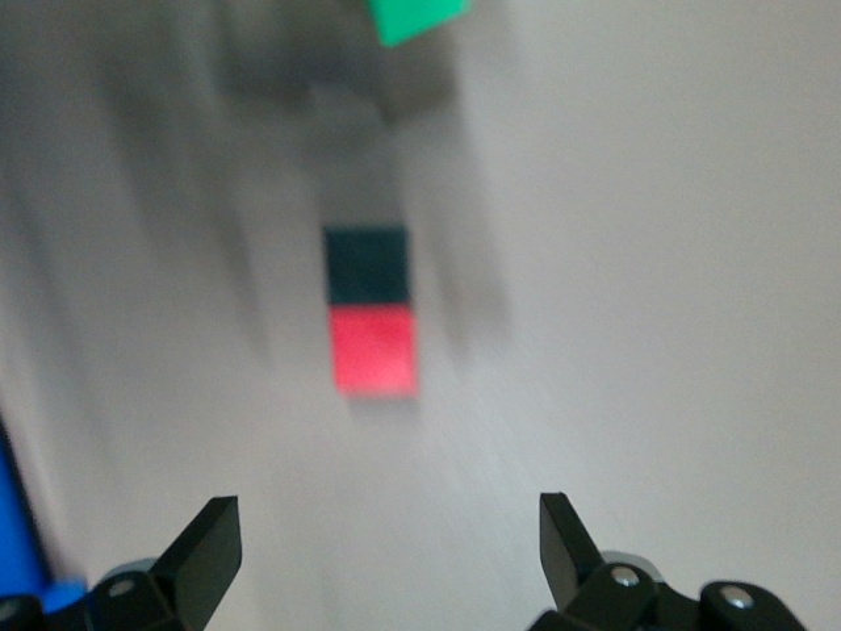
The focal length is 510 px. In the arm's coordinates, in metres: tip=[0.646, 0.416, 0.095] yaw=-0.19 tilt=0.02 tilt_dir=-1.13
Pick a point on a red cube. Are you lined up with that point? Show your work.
Red cube: pixel (373, 350)
Spot straight below the gripper: (397, 414)
Offset right in the image ~ -0.008 m
Offset up in the image ~ 0.040 m
Image right, in the arm's axes = (cos(yaw), sin(yaw)) = (cos(-0.19), sin(-0.19)) = (0.982, -0.189)
Image up, in the arm's axes = (-sin(yaw), cos(yaw)) = (0.189, 0.982)
Move = offset right * image right + offset up * image up = -0.008 * (0.982, -0.189) + 0.040 * (0.189, 0.982) = (0.000, 0.041) m
Goal = tip + move = (0.646, 0.416) + (0.000, 0.041) = (0.646, 0.457) m
Distance to move = sqrt(0.000**2 + 0.041**2) = 0.041 m
Lined up (within 0.02 m)? 0.041 >= 0.02, so no
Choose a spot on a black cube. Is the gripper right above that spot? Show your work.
Black cube: pixel (368, 264)
Spot straight below the gripper: (397, 414)
Offset right in the image ~ -0.012 m
Offset up in the image ~ 0.074 m
Image right, in the arm's axes = (cos(yaw), sin(yaw)) = (cos(-0.19), sin(-0.19)) = (0.982, -0.189)
Image up, in the arm's axes = (-sin(yaw), cos(yaw)) = (0.189, 0.982)
Move = offset right * image right + offset up * image up = -0.012 * (0.982, -0.189) + 0.074 * (0.189, 0.982) = (0.002, 0.075) m
Goal = tip + move = (0.646, 0.416) + (0.002, 0.075) = (0.648, 0.491) m
Distance to move = sqrt(0.002**2 + 0.075**2) = 0.075 m
Lined up (within 0.02 m)? 0.075 >= 0.02, so no
